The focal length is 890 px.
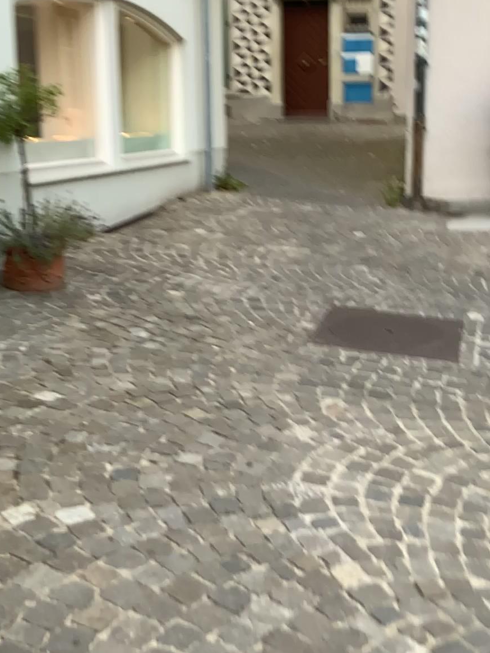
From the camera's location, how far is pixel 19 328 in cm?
480

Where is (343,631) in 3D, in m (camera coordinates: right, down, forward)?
(0.26, 0.80, 2.37)

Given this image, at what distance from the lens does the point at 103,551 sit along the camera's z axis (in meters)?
2.65

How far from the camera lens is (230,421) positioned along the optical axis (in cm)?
372

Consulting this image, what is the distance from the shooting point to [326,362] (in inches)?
180

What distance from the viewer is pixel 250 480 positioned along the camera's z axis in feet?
10.5

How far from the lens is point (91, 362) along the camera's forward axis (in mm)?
4321

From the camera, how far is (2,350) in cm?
442

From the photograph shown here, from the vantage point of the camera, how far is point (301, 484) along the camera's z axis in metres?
3.19

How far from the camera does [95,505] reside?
9.56ft

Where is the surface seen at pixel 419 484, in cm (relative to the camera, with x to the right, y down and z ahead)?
(64, 58, 325)
